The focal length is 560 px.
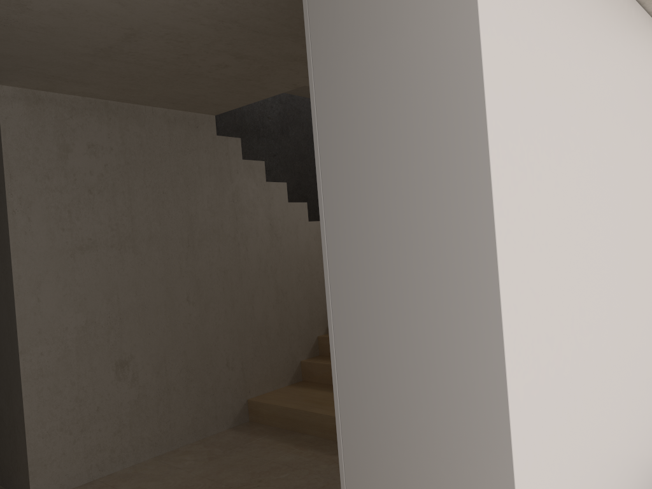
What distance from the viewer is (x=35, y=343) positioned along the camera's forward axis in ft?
11.2

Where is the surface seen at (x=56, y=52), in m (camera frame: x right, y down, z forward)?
(-1.38, -0.99, 2.91)

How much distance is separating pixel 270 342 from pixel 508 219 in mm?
3592

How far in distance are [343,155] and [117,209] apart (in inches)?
101

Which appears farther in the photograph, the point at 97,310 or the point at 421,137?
the point at 97,310

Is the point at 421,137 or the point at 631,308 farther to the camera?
the point at 631,308

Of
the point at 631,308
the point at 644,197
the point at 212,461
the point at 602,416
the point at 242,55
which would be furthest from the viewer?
the point at 212,461

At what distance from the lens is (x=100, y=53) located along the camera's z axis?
2.96m

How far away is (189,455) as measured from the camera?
3954mm

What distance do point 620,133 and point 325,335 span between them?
340 centimetres

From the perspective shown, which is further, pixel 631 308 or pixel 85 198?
pixel 85 198

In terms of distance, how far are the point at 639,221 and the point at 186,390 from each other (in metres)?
3.18

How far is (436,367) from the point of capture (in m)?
1.59

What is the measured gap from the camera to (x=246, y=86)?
3.80 m

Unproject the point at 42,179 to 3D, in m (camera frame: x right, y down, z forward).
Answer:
(-1.76, -0.40, 3.51)

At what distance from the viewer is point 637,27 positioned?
276 centimetres

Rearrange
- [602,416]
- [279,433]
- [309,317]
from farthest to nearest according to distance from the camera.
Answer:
[309,317] > [279,433] > [602,416]

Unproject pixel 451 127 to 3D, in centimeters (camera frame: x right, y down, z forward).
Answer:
(34, -31, 151)

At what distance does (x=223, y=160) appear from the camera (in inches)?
180

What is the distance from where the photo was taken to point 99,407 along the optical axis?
3.70 meters

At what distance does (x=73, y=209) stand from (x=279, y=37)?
5.82 ft

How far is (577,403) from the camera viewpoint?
1.84 m

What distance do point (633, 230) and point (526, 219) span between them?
120 centimetres
